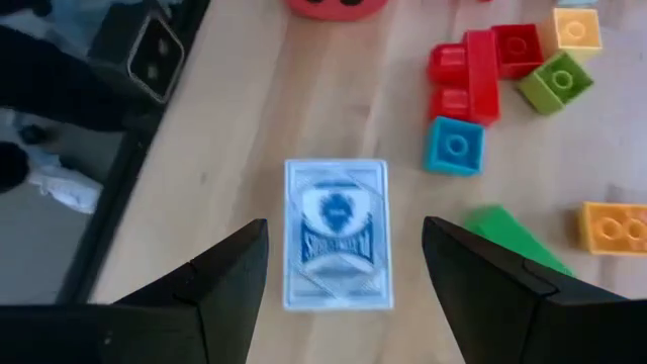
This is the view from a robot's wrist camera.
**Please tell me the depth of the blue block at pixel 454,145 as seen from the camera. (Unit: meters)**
The depth is 0.215 m.

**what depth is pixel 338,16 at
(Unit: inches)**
Maybe 9.4 in.

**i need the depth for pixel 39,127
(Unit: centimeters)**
It's about 22.8 cm away.

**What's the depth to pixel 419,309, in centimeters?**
21.1 cm or so.

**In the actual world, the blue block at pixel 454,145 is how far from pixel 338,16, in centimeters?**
Roughly 12.4 cm.

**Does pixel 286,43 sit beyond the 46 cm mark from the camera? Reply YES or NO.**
NO.

